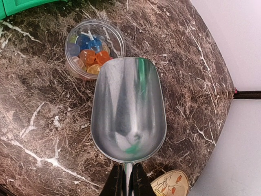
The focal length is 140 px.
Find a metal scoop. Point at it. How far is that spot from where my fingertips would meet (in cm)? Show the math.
Where the fingertips would meet: at (127, 169), depth ≈ 9.4 cm
Metal scoop: at (128, 105), depth ≈ 11.2 cm
Ahead = object depth − fingertip depth = 11.2 − 9.4 = 1.8 cm
Right of the fingertips ≈ 0.1 cm
Down from the fingertips ≈ -4.6 cm
Total distance = √(ahead² + right² + down²) = √(1.8² + 0.1² + (-4.6)²) = 4.9 cm
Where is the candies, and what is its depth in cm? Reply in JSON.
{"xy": [89, 50], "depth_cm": 19.1}
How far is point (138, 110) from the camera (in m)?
0.112
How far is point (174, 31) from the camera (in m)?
0.323
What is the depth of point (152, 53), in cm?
28.8
